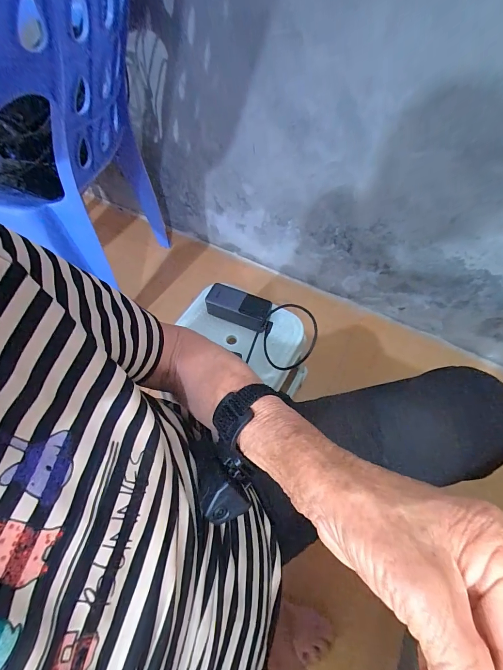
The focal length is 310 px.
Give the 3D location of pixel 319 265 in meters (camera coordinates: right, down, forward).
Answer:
(0.212, -0.217, 0.980)

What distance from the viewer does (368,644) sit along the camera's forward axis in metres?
0.608

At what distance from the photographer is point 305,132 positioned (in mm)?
755

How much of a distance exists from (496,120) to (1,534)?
2.775 ft

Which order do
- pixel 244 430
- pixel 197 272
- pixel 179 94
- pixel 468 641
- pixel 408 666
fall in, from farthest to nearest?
pixel 197 272, pixel 179 94, pixel 408 666, pixel 244 430, pixel 468 641

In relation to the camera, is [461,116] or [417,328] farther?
[417,328]

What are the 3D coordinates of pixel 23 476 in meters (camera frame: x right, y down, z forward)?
(-0.113, 0.070, 0.156)

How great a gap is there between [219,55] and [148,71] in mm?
181

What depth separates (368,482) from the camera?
0.510 feet

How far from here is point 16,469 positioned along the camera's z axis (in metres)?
0.154

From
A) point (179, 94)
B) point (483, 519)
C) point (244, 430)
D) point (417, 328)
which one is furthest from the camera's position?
point (417, 328)

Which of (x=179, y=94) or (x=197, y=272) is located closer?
(x=179, y=94)

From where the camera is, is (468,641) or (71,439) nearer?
(468,641)

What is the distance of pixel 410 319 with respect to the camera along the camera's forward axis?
3.205ft

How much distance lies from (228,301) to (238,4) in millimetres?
517

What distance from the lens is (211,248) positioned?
115.0 cm

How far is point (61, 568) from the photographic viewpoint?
0.523ft

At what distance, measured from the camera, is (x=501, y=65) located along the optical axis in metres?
0.522

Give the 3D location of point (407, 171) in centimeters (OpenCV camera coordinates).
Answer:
(34.9, -36.5, 70.1)

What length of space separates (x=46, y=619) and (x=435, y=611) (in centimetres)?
17.4

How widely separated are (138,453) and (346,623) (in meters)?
0.710

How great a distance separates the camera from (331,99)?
27.98 inches

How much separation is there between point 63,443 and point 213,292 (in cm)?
47.8
